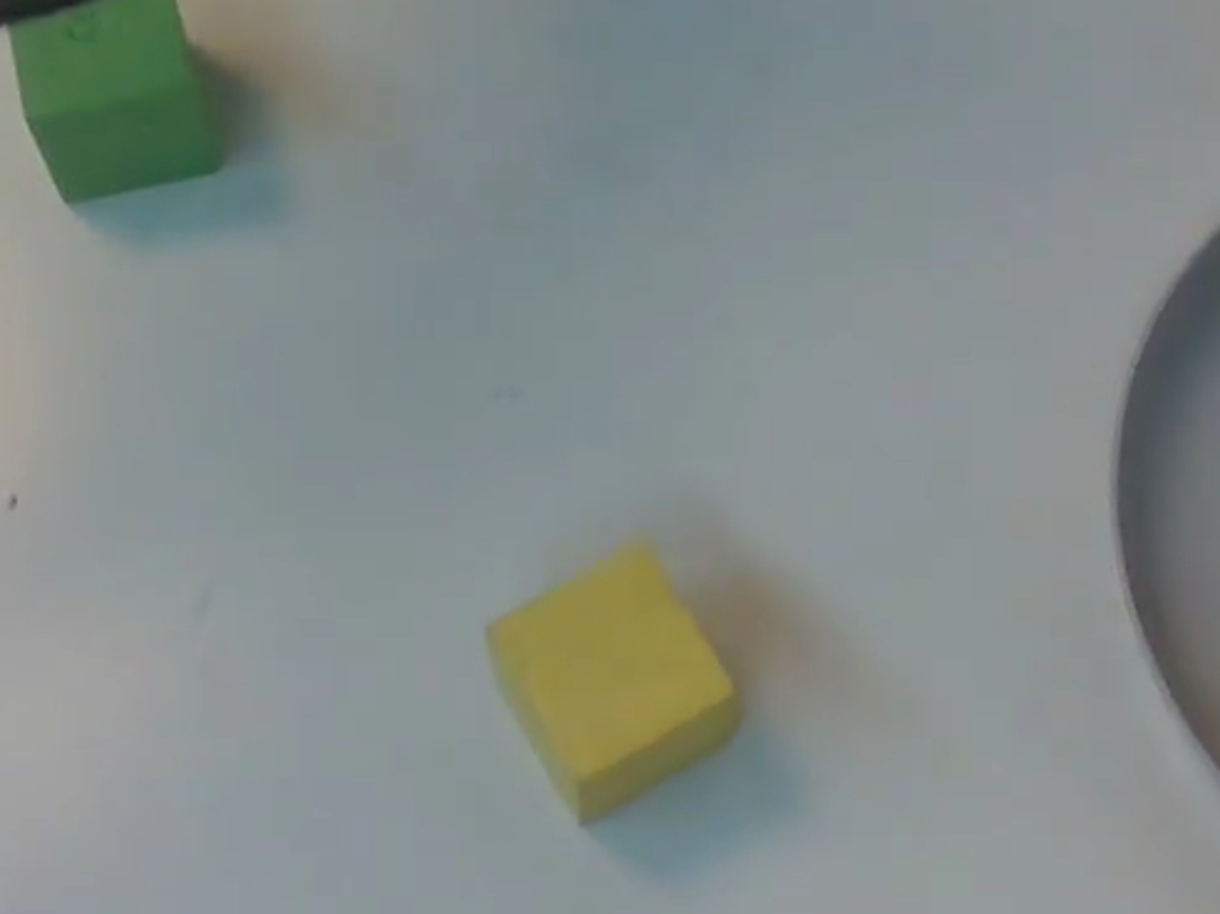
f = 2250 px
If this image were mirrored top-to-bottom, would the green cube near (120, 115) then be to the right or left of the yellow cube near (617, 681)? Left
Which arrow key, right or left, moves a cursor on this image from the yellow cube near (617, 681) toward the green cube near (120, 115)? Left
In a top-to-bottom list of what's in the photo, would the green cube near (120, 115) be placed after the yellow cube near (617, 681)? No
